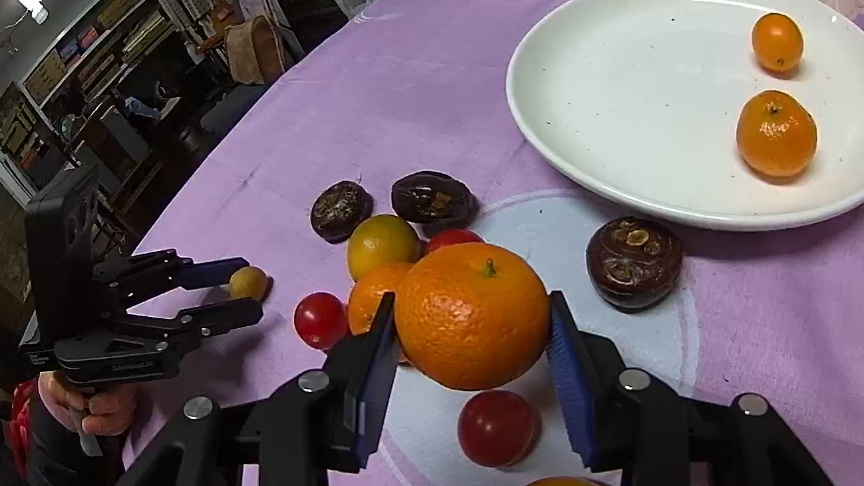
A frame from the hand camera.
From the camera, which is not to the left of the other, the wrinkled dark fruit at <631, 258> or the orange at <472, 303>?
the wrinkled dark fruit
If the camera were focused on the orange at <472, 303>, would switching to the red tomato at <320, 321> mean focusing farther away?
yes
If a robot misplaced the red tomato at <320, 321> onto the wrinkled dark fruit at <631, 258>'s location, which direction in the image fixes it, right or left?
left
From the camera, which is not to the right of the other, the orange at <472, 303> or the red tomato at <320, 321>?
the red tomato
Suppose the red tomato at <320, 321> and the orange at <472, 303> were shifted, keeping their distances from the camera, so it looked straight through both. Which would be in front, the red tomato at <320, 321> or the orange at <472, 303>?
the orange
